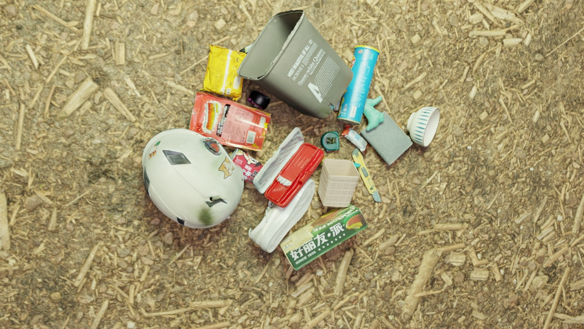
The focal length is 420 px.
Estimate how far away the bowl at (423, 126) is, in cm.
122.5
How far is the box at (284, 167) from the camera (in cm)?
112.7
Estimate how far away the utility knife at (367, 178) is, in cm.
124.8
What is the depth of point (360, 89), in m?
1.14
